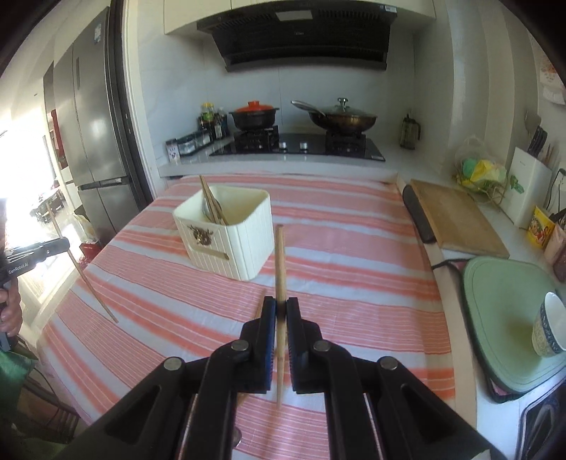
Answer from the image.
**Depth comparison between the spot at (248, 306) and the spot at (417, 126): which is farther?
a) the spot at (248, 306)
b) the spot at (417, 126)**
b)

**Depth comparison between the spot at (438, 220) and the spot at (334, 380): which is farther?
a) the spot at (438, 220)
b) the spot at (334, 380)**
a)

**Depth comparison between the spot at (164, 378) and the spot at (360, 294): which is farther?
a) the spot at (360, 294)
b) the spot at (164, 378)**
a)

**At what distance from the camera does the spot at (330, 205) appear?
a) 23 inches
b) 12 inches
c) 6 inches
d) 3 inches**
a)

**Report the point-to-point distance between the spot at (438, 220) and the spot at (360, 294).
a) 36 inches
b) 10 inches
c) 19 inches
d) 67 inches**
b)

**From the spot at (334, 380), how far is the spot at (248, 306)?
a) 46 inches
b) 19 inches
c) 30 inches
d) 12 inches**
d)

